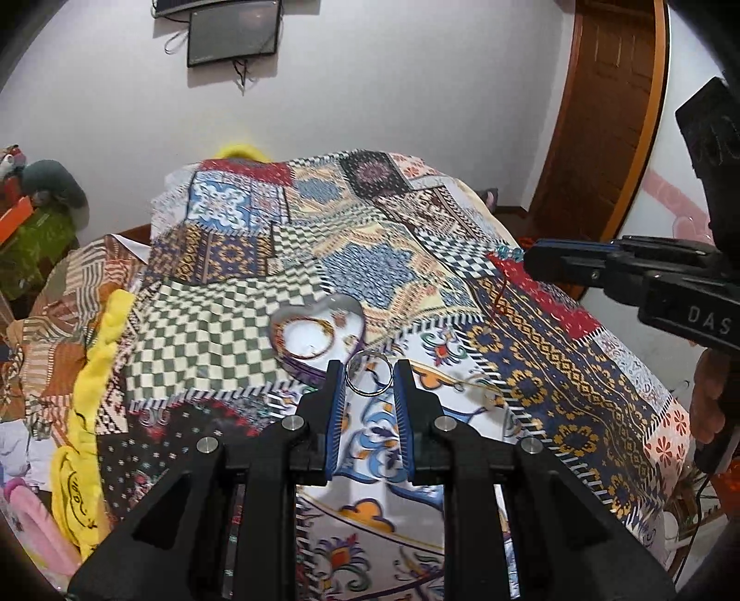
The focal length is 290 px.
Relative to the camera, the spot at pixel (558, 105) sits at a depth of 1.362 meters.
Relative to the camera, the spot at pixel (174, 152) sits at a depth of 0.965 meters.
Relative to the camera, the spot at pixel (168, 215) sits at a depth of 0.435 meters.
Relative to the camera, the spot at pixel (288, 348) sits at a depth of 0.267 meters.
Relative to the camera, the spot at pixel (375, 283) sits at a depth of 0.362 meters.
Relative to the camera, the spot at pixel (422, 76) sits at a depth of 1.136 meters.
